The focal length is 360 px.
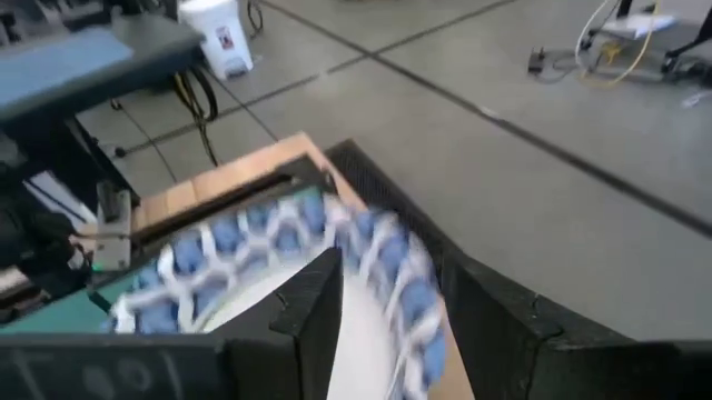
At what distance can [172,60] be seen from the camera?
33.75 inches

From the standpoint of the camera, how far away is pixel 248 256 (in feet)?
0.81

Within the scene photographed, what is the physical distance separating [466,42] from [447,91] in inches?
34.73

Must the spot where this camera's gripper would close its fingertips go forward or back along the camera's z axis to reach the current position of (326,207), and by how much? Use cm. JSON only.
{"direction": "forward", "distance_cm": 14.5}

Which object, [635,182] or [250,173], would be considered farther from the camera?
[635,182]

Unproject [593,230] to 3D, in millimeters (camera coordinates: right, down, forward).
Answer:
(973, 115, 1520)

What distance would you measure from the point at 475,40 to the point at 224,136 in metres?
2.24

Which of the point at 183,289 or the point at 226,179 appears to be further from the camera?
the point at 226,179

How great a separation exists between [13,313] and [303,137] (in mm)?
503

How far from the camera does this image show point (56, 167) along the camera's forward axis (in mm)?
786

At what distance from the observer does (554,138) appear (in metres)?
2.02

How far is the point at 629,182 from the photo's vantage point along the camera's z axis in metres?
1.70

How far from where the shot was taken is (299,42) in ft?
11.75

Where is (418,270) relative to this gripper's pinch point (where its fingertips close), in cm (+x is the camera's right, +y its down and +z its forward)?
(2.0, 1.9, 9.4)

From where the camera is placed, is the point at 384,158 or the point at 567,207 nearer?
the point at 567,207

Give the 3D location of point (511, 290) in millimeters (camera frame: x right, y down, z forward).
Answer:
(31, 18, 76)

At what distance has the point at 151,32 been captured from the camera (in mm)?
935

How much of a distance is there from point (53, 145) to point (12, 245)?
0.46 m

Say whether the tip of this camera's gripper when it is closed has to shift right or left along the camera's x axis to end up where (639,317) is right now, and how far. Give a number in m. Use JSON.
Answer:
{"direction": "right", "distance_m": 0.929}

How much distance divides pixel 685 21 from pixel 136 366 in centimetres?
364.9

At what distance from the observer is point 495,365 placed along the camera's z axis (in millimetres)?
71

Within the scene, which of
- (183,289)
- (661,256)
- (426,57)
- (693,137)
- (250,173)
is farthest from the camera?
(426,57)

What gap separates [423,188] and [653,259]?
98.5 cm

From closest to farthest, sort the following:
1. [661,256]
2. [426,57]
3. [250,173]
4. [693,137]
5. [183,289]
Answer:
[183,289]
[250,173]
[661,256]
[693,137]
[426,57]

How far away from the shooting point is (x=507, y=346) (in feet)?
0.22

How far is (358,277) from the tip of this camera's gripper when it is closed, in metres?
0.12

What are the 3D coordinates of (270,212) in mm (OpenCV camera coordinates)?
(-65, 7, 254)
